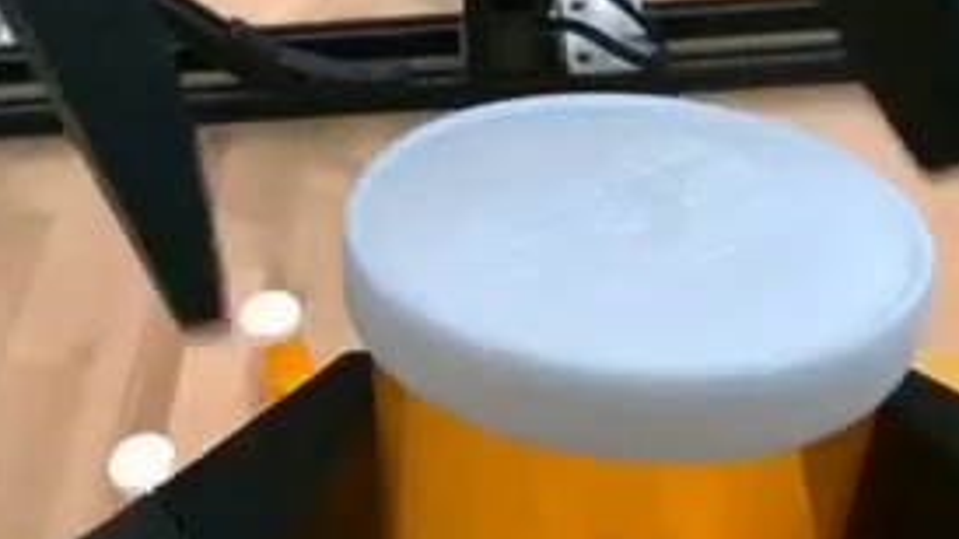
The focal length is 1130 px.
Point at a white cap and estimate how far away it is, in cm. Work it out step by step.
Pixel: (642, 267)
Edges: (348, 258), (927, 296)
Size in pixels = sqrt((927 - 348)^2 + (296 - 258)^2) = 580 px
True size ≈ 4.0 cm
Depth = focal length * true size / size in pixels = 1130 * 4.0 / 580 = 7.8 cm
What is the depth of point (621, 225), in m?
0.082
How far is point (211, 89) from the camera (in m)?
0.702
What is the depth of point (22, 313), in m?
0.600
